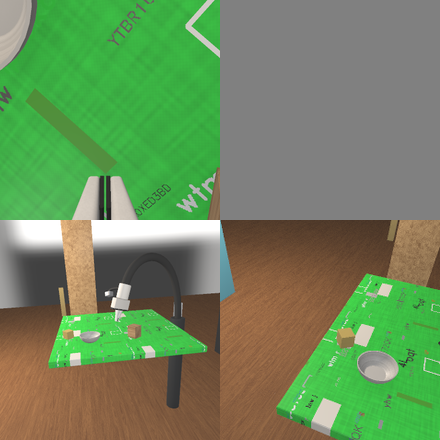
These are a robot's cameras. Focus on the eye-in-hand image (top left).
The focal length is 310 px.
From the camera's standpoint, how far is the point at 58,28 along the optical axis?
8.53 inches

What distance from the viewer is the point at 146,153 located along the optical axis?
22.7 cm

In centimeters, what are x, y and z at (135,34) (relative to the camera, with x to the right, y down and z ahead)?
(1.7, -4.9, 20.4)

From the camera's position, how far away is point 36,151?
253 millimetres

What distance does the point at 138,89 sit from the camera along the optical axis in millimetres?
215

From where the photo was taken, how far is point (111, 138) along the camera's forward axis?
231 mm

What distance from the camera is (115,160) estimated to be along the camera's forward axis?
0.774ft

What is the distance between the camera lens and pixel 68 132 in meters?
0.239

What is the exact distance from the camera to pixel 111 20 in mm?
205

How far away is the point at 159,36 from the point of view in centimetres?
20.1
